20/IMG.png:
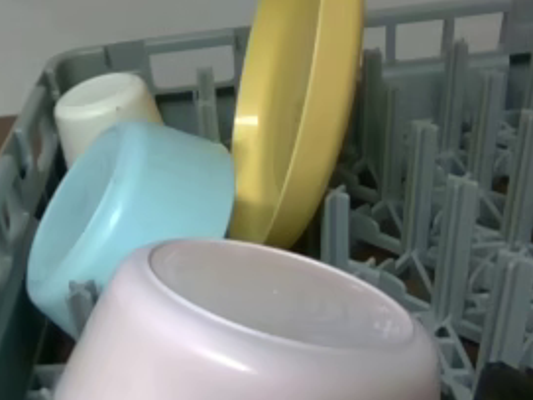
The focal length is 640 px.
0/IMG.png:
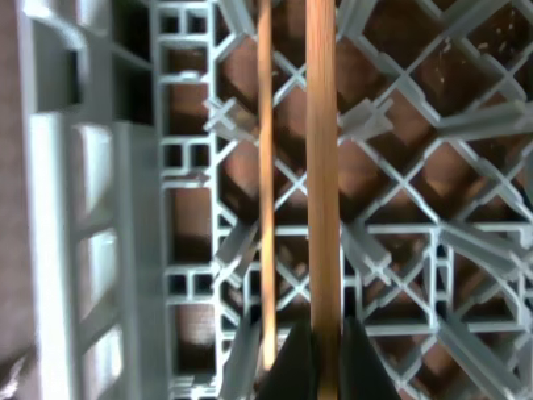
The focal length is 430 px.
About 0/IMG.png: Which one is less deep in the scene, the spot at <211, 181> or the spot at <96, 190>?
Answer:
The spot at <96, 190>.
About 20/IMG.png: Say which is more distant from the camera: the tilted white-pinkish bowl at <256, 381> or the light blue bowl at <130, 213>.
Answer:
The light blue bowl.
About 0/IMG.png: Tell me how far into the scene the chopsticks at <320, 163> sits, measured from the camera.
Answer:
Around 0.084 meters.
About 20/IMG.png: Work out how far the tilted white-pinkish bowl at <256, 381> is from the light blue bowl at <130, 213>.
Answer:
Around 0.115 meters.
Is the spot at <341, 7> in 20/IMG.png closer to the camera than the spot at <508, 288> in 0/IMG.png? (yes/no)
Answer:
No.
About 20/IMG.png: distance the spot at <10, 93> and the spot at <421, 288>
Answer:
Around 0.438 meters.
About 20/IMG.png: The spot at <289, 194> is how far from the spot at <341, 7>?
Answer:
Around 0.075 meters.
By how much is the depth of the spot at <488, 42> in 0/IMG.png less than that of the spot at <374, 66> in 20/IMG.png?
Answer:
0.258 meters.
